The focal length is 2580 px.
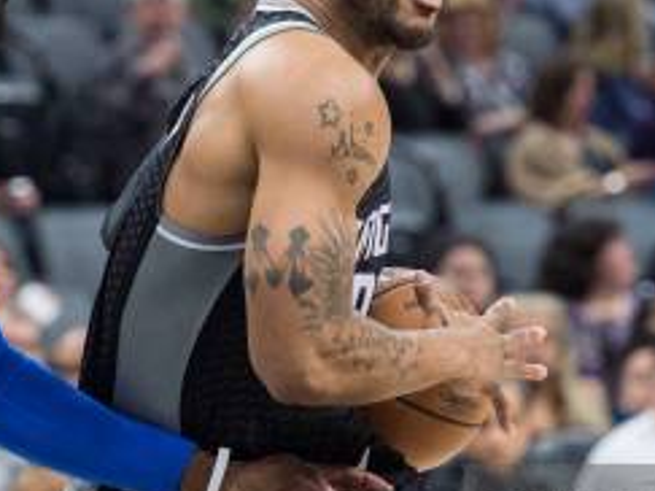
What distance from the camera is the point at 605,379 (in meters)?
9.82

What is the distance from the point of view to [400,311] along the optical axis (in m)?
4.58

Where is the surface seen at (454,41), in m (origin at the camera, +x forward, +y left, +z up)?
(12.21, -0.60, 0.96)

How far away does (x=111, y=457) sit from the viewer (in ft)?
14.7

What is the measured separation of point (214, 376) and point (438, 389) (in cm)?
39

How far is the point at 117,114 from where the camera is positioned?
10179 millimetres

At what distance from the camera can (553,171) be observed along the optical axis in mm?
11369

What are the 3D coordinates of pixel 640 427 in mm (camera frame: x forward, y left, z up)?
(7611, -923, -537)

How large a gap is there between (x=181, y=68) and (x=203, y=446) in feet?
20.1

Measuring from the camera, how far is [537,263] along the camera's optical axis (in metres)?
10.4

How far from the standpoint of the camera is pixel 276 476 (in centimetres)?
444

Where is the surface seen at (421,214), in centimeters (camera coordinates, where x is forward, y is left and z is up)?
(1066, -39, 13)

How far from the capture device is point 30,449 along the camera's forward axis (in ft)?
15.0

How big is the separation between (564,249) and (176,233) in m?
5.71

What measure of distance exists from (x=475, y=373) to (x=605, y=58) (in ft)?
28.7

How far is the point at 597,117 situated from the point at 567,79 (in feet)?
3.79

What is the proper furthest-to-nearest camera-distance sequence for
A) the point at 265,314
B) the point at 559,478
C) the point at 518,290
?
the point at 518,290
the point at 559,478
the point at 265,314

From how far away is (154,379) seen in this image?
455 centimetres

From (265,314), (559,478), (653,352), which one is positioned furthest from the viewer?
(653,352)

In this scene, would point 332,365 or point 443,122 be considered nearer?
point 332,365

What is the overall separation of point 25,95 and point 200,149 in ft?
19.7

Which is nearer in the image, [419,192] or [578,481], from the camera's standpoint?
[578,481]
